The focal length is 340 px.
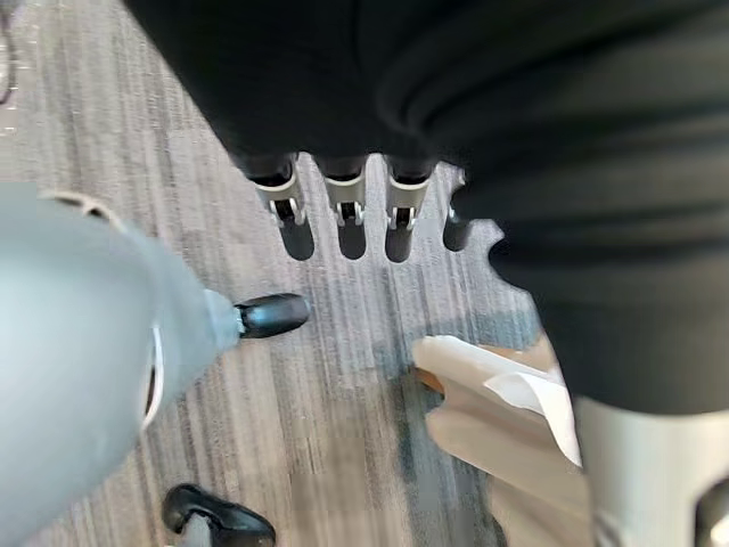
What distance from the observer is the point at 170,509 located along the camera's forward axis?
549mm

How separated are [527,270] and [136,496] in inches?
28.96

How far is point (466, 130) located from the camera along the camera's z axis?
0.199 ft

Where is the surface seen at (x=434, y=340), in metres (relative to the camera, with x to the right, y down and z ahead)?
(0.097, 0.089, 0.551)

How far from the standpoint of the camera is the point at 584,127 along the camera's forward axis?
5.0 centimetres

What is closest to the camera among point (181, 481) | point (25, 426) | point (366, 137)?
point (366, 137)

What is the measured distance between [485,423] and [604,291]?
1.398 feet

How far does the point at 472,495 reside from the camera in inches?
26.81

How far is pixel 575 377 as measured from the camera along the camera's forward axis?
0.072 m

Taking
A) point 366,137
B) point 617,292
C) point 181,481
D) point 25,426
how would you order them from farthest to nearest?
1. point 181,481
2. point 25,426
3. point 366,137
4. point 617,292

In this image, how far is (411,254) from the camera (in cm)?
67.3

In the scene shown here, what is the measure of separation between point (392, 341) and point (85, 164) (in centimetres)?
62.1

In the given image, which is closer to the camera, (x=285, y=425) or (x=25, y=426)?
(x=25, y=426)

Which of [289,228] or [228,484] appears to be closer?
[289,228]

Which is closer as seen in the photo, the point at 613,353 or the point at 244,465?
the point at 613,353

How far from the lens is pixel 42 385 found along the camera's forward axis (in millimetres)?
133

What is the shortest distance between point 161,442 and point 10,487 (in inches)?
20.70

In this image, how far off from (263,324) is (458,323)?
0.369 metres

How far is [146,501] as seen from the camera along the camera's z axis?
1.847ft

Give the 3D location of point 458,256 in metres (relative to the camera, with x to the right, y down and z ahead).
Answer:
(0.169, -0.055, 0.688)

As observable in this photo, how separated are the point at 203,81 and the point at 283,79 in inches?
0.71

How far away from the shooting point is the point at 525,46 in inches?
1.88

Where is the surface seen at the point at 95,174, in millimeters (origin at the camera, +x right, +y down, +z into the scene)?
(-479, -189, 594)
